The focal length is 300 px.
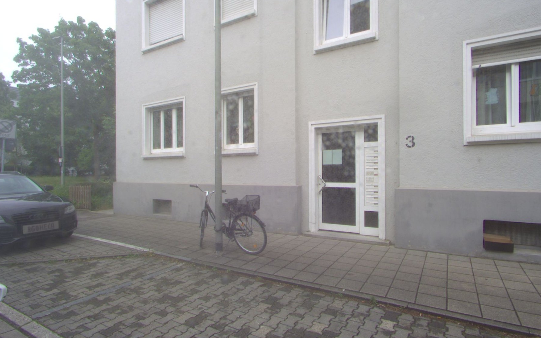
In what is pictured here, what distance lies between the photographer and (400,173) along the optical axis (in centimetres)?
543

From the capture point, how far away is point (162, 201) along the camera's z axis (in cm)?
887

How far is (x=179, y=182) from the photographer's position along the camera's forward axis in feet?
27.1

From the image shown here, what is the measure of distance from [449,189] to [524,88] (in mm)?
1902

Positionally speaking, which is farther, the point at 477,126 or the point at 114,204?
the point at 114,204

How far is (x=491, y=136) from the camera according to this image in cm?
462

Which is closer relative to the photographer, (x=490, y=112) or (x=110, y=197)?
(x=490, y=112)

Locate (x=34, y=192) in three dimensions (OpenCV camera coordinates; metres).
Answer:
(-5.01, 0.49, 6.28)

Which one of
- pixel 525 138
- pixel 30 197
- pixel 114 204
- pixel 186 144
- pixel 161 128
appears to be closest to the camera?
pixel 525 138

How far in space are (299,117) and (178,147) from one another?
3.95 metres

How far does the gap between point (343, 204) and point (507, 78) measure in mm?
3417

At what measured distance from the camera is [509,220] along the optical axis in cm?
444

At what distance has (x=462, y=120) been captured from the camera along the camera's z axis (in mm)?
4825

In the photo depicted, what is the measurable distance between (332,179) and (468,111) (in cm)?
264

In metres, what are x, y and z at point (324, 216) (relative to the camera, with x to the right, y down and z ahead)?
(1.16, 0.97, 6.35)

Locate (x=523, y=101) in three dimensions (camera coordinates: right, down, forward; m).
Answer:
(4.03, -1.03, 4.74)

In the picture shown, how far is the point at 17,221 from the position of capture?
5.31m

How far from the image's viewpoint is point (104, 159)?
31857 millimetres

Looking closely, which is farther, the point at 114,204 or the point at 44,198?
the point at 114,204

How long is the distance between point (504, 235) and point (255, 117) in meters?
5.12

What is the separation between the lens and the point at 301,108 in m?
6.47

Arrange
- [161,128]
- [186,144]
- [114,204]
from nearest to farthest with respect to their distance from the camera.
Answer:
[186,144]
[161,128]
[114,204]

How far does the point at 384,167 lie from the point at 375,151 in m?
0.44
